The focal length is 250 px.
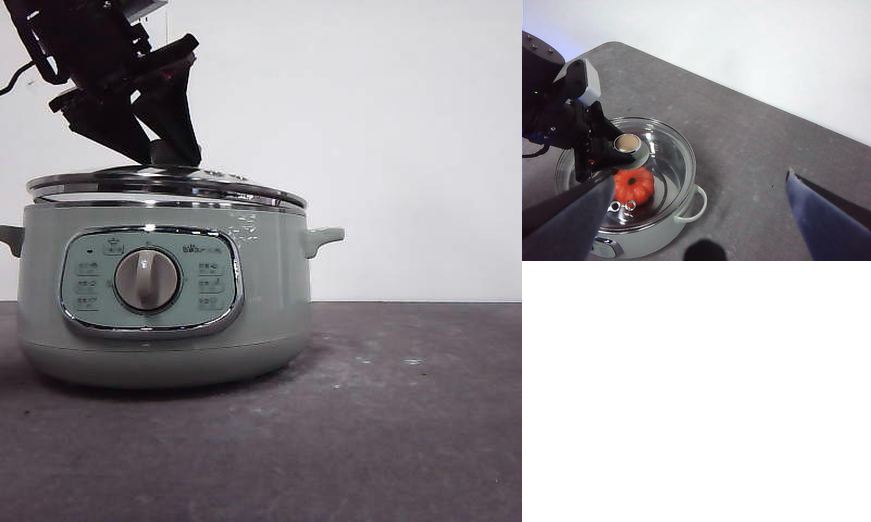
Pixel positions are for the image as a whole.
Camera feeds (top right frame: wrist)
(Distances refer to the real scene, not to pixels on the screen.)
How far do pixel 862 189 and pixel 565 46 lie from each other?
4.215 ft

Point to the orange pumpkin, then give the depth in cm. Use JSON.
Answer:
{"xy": [634, 185], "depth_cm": 44.7}

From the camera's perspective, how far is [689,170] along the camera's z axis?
45.6 centimetres

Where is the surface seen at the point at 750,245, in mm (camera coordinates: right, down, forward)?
(100, 234, 496)

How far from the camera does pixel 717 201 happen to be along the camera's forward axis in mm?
556

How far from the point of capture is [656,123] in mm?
512

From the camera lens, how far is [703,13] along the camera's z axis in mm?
726

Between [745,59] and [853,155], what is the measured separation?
0.41 meters

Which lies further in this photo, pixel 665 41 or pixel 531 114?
pixel 665 41

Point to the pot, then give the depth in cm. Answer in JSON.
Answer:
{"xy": [664, 236], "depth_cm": 42.3}

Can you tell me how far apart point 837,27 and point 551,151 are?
0.74 meters

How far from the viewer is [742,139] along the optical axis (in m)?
0.69

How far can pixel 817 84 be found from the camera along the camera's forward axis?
2.248ft

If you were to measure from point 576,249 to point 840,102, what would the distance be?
2.432 feet

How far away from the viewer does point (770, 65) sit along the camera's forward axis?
72.1 cm

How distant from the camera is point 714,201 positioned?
1.822 feet

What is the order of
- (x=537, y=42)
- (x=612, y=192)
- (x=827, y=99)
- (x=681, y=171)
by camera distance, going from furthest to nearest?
1. (x=827, y=99)
2. (x=681, y=171)
3. (x=537, y=42)
4. (x=612, y=192)

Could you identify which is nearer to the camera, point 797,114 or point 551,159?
point 551,159

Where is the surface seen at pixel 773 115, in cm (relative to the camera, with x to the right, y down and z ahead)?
(22.6, -4.4, 76.8)
